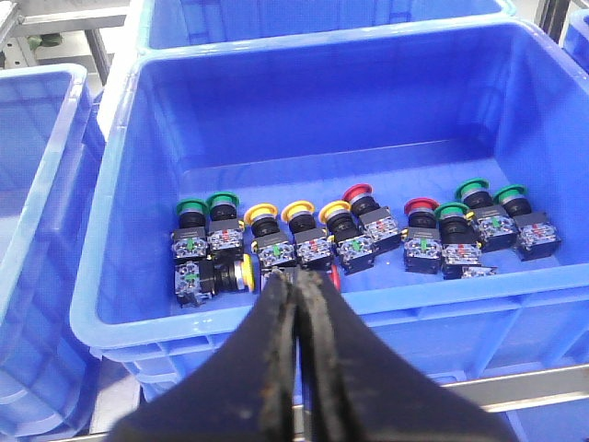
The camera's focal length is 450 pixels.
[INFO] depth at the spot at pixel (296, 301): 4.2 in
[INFO] the spot at pixel (533, 39)/the button crate @ (111, 276) closer to camera: the button crate @ (111, 276)
[INFO] estimated depth of the spot at pixel (48, 156): 14.8 in
[INFO] deeper object, the spot at pixel (285, 424) vs the spot at pixel (294, 97): the spot at pixel (294, 97)
[INFO] lens-to-spot at pixel (61, 15) distance: 40.8 in
